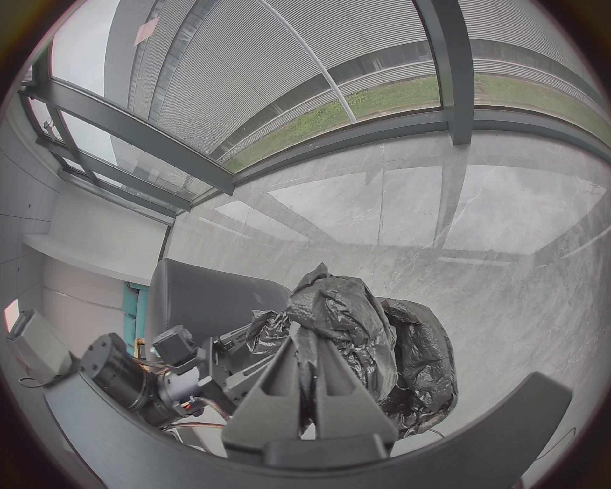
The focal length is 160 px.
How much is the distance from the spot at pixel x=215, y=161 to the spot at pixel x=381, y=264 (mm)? Approximately 1320 mm
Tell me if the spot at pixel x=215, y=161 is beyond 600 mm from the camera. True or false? True
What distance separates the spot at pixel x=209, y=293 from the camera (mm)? Approximately 329 mm
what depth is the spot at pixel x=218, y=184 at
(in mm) Approximately 1182 mm
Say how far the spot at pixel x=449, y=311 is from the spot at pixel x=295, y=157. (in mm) Approximately 912 mm
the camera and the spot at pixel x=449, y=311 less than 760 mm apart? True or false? True
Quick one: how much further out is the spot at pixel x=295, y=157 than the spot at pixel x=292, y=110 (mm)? Approximately 205 mm
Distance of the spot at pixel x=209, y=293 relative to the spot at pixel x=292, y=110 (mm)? Approximately 777 mm
